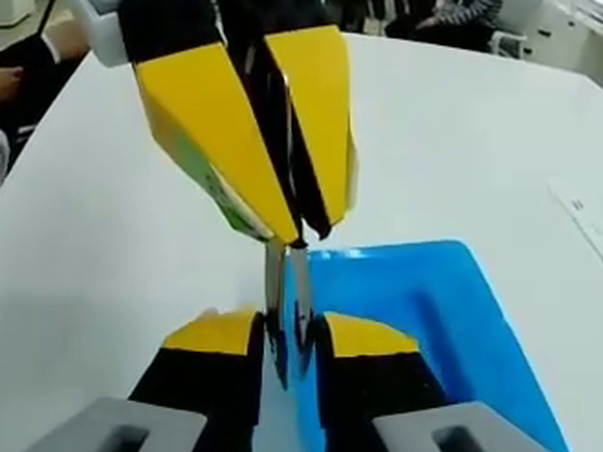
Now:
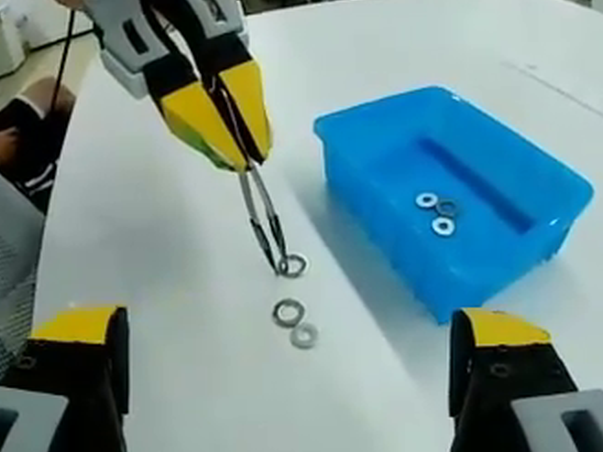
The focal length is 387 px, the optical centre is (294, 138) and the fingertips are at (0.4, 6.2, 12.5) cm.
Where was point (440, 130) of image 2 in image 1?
[439, 290]
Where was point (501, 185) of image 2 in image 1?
[473, 380]
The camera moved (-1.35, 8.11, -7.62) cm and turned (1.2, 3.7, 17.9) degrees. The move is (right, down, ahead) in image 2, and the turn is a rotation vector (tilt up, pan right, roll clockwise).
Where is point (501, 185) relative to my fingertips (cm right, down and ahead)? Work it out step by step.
In image 1: (473, 380)
Lens distortion: too large to triangulate
Depth ≈ 25.8 cm
Right of the camera ≈ 15.4 cm
Down from the camera ≈ 3.5 cm
From the fingertips = (right, down, depth) − fingertips = (15.4, 3.5, 25.8) − (0.4, 6.2, 12.5) = (15.0, -2.7, 13.3) cm
Would the fingertips close on that exact spot? no
